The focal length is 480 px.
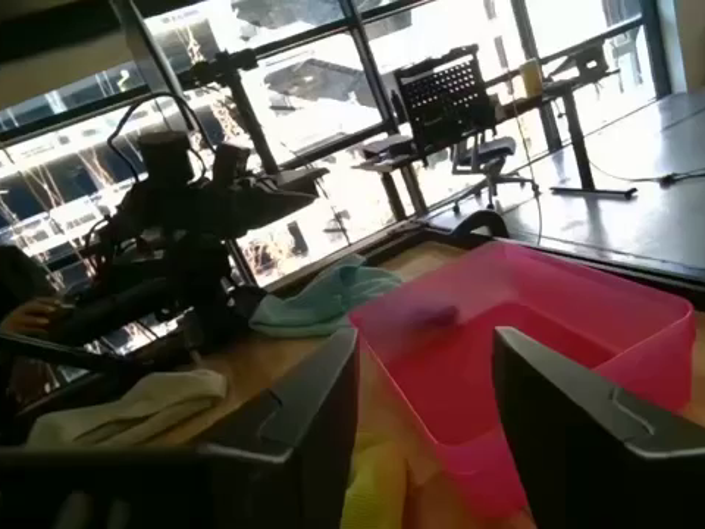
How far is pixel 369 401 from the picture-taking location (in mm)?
455

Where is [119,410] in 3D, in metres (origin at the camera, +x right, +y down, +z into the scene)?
(-0.297, 0.187, 0.628)

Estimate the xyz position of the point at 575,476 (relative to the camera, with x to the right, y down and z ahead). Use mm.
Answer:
(33, 31, 68)

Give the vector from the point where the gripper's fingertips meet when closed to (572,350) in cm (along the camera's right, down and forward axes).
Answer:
(17.4, 5.6, 29.5)

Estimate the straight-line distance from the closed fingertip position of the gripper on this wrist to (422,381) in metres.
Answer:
0.37

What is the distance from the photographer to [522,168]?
353.6cm

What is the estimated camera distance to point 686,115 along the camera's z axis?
3.80m

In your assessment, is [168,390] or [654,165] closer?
[168,390]

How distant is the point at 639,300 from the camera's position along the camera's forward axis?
1.125 ft

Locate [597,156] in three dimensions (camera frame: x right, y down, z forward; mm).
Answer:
(1951, -861, 3687)

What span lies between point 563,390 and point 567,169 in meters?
3.79

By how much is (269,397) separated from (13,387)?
912 millimetres

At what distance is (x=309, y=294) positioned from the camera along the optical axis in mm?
713

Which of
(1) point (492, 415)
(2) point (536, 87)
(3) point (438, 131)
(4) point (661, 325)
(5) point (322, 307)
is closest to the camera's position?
(4) point (661, 325)

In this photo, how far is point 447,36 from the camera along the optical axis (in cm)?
370.8

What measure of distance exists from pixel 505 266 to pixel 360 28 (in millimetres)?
3506

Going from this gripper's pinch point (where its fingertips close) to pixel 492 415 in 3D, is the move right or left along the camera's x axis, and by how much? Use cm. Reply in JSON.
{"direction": "right", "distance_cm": 9.5}

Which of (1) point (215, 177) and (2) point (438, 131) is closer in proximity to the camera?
(1) point (215, 177)

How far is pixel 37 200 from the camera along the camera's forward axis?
129.51 inches

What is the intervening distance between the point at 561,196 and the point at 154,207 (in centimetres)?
317.7

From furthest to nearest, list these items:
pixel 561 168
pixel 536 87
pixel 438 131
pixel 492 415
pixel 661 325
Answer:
pixel 561 168 → pixel 536 87 → pixel 438 131 → pixel 492 415 → pixel 661 325

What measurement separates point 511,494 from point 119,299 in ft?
2.45

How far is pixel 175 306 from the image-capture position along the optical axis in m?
0.74

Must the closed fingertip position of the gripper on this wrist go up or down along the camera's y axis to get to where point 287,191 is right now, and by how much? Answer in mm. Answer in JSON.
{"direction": "up", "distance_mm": 119}

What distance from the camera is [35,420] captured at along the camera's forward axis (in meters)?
0.72

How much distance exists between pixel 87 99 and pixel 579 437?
3.77m

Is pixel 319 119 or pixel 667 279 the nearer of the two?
pixel 667 279
